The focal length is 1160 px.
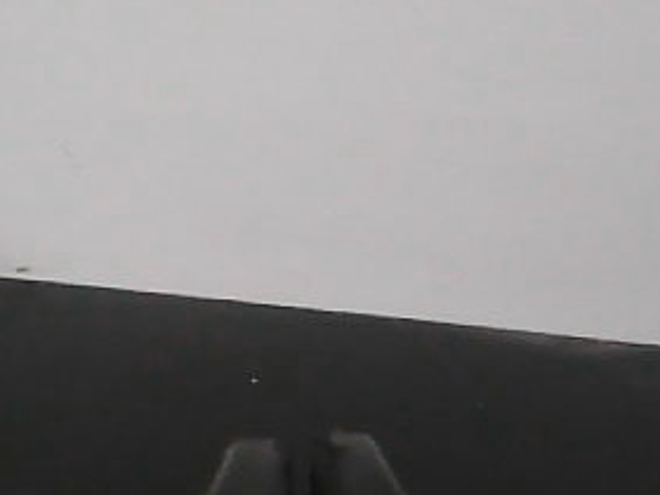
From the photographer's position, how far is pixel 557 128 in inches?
33.38

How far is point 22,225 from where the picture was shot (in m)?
0.941

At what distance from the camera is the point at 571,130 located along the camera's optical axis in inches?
33.35

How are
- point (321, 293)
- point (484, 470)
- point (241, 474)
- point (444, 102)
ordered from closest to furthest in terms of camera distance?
point (241, 474), point (484, 470), point (444, 102), point (321, 293)

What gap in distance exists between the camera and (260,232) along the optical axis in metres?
0.913

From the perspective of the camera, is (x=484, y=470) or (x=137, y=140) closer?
(x=484, y=470)

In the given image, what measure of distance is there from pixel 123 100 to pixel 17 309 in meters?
0.183

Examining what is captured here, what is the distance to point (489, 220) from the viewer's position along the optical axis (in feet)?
2.896

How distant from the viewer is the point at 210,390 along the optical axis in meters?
0.795

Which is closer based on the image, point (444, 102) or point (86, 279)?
point (444, 102)

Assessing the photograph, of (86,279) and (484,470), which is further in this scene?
(86,279)

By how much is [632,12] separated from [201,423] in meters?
0.407

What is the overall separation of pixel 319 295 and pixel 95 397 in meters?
0.219

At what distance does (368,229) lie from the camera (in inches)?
35.40

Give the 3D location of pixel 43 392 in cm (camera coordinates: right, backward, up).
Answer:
(-19.4, -78.0, -9.8)

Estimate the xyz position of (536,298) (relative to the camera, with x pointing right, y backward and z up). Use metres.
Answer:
(0.159, -0.902, -0.039)

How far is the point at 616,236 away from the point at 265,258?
0.270 meters

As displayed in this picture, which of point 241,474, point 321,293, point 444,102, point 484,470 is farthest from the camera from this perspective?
point 321,293

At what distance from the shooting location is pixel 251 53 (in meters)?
0.857

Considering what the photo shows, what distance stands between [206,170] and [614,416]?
353 mm

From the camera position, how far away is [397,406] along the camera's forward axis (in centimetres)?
78.7

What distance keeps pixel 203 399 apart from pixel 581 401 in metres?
0.260

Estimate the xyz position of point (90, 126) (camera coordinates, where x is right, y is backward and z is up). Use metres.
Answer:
(-0.187, -0.899, 0.095)
